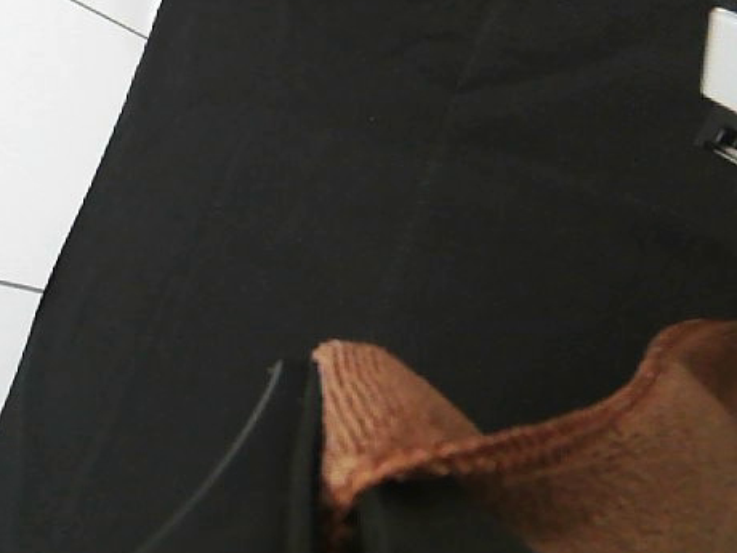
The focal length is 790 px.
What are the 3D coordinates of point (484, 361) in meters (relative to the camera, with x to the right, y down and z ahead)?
(0.095, 0.069, 0.666)

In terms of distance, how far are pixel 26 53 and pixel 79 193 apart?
19.0cm

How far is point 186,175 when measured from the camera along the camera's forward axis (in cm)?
97.4

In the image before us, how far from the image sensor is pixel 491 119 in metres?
0.705

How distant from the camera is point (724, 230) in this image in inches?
22.08

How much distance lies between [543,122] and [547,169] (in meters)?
0.042

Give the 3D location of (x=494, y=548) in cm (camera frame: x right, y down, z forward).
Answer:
(1.1, 2.4, 7.4)

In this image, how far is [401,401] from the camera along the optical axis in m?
0.102

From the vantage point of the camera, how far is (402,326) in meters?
0.726

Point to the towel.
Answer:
(585,484)

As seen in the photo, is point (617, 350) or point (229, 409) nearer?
point (617, 350)

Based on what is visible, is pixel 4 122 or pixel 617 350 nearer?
pixel 617 350

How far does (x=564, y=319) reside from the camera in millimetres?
628

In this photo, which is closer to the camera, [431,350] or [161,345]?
[431,350]

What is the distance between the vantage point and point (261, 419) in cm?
9.8

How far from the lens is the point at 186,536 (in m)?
0.074

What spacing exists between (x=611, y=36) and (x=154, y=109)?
633 millimetres

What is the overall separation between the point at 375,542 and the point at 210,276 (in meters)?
0.855
